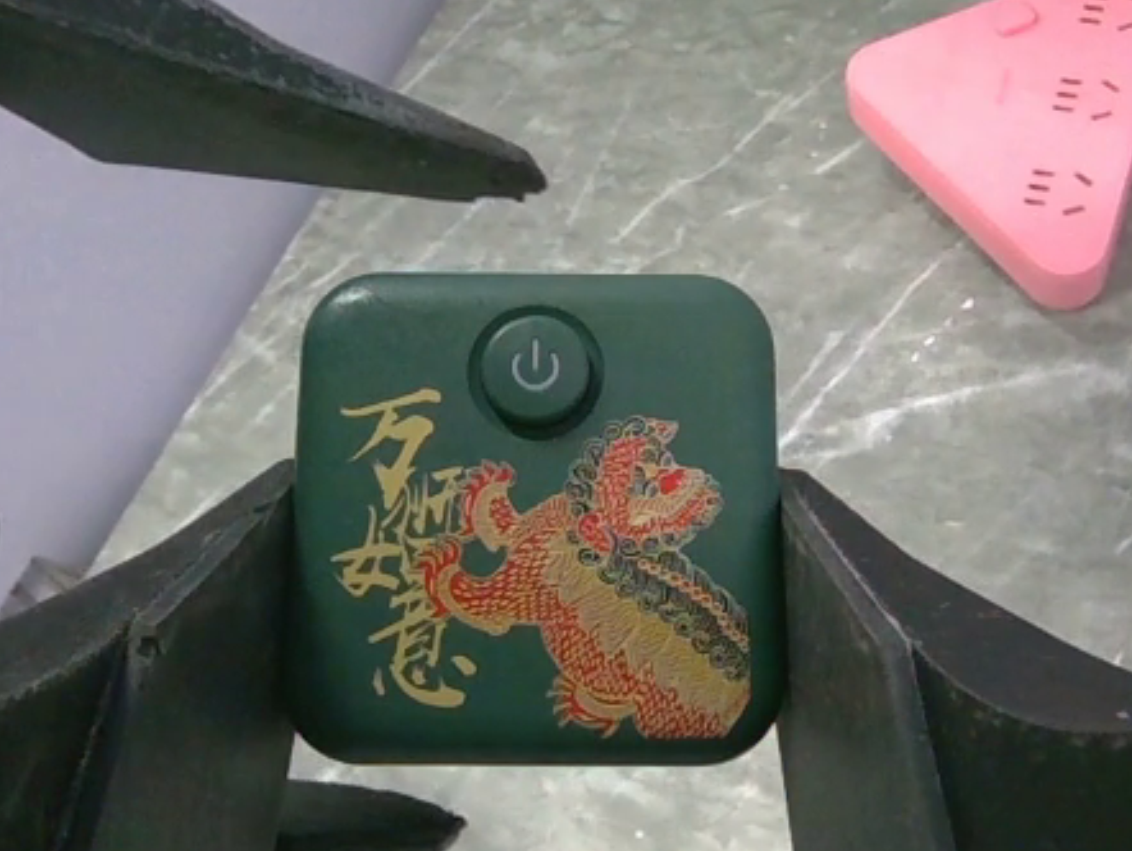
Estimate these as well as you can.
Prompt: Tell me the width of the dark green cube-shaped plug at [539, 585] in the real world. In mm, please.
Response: Approximately 54 mm.

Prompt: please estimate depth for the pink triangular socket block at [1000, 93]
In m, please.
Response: 0.434 m, roughly.

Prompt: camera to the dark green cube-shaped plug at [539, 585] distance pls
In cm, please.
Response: About 12.4 cm from the camera.

